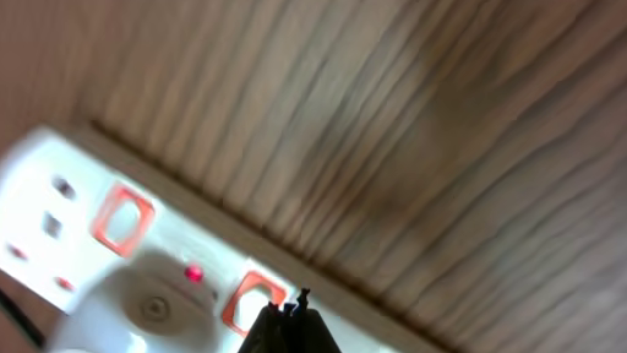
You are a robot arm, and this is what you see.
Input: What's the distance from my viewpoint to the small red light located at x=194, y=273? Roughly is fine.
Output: about 0.13 m
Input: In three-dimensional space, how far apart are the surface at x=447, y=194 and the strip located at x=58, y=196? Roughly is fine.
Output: about 0.13 m
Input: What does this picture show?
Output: It shows a white power strip with red-orange switches on a brown wood-grain surface, with a black gripper tip at the bottom edge.
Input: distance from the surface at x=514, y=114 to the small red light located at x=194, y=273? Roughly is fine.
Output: about 0.11 m
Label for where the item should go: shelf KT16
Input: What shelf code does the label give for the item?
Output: KT16
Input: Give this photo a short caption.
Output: White power strip on wood-grain surface
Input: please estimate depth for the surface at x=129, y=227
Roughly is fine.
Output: about 0.13 m
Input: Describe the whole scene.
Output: A blurry close-up looks down on a brown surface with dark wood grain. A white power strip runs across the lower left, with sockets, red-orange framed switches and a rounded pale object at its near side. The dark tips of a gripper poke in from the bottom edge.
